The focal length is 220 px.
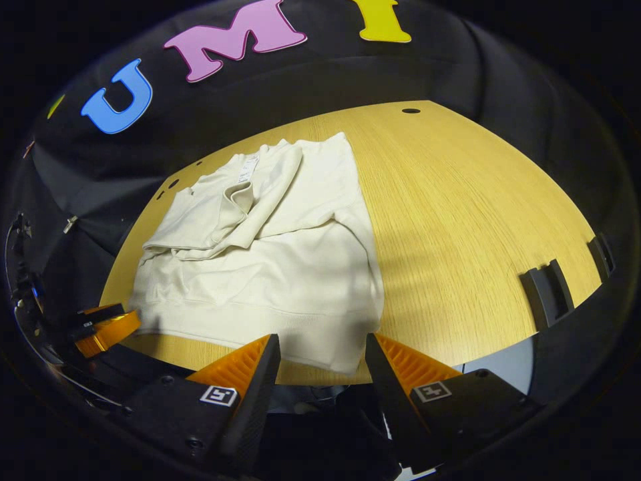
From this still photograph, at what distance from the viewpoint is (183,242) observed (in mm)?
302

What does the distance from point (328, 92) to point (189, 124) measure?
474 mm

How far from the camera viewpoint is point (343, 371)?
14.9 cm

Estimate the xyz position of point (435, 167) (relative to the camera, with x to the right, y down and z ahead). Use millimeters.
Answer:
(181, -131, 284)

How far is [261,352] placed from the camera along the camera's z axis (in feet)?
0.393

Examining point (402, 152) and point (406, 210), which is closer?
point (406, 210)

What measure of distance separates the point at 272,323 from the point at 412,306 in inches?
5.29

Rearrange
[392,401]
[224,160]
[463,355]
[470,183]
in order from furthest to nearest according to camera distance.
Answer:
[224,160]
[470,183]
[463,355]
[392,401]

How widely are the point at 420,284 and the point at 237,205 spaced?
25.8 cm

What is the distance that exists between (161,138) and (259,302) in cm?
77.2

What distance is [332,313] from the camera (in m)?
0.184

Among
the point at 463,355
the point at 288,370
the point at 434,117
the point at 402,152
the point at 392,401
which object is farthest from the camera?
the point at 434,117

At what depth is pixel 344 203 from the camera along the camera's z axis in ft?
0.883

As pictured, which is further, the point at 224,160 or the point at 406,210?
the point at 224,160

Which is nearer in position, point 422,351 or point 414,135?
point 422,351

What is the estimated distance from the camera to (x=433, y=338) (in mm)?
147

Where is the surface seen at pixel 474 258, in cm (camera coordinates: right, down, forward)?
(15.9, 2.0, 17.9)

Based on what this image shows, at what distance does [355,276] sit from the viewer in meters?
0.197

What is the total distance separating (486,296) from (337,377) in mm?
160

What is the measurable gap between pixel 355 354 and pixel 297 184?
289 mm

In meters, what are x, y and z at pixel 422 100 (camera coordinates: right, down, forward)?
(0.360, -0.558, 0.533)

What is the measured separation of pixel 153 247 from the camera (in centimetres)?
31.4

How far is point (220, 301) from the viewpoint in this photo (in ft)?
0.748
